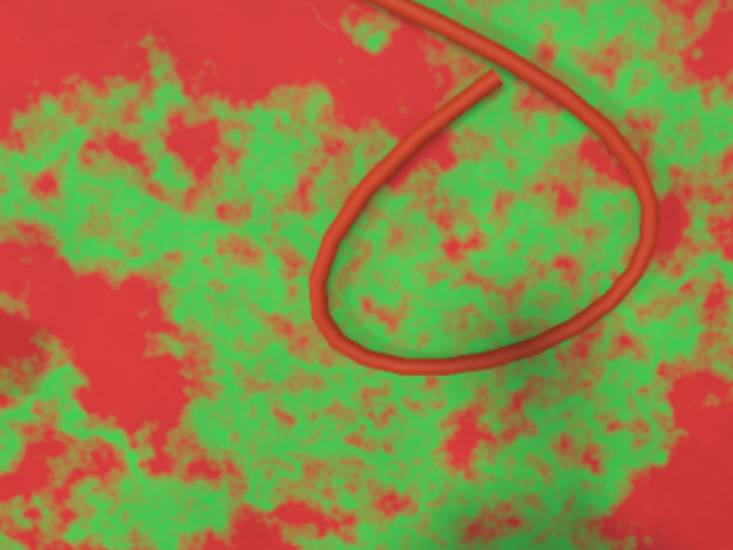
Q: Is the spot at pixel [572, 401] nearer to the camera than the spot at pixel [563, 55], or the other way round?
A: That would be the spot at pixel [563, 55].
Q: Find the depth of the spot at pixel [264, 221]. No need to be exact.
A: Around 26 centimeters.
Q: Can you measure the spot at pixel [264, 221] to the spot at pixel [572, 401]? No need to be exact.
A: roughly 13 centimeters
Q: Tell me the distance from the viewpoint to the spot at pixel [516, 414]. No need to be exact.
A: Close to 27 centimeters.
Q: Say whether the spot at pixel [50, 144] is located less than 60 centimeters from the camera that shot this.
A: yep
